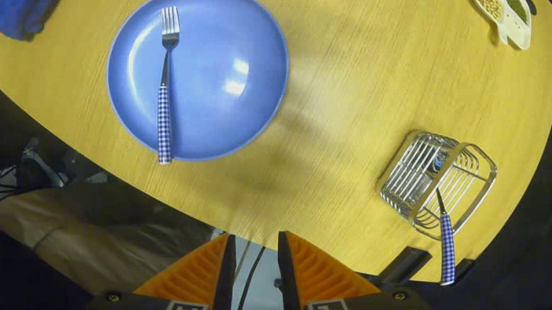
From where this photo was taken, how far away is the checked handle near (446,247) in mm? A rough figure will do. Leave out the unit.
=> 201
is the plate near (231,71) further away than 140 millimetres from cam
Yes or no?
=> Yes.
How far apart, point to point, are the plate near (231,71) and pixel (186,268) in mm? A rough figure will do. Leave out the unit.
=> 225
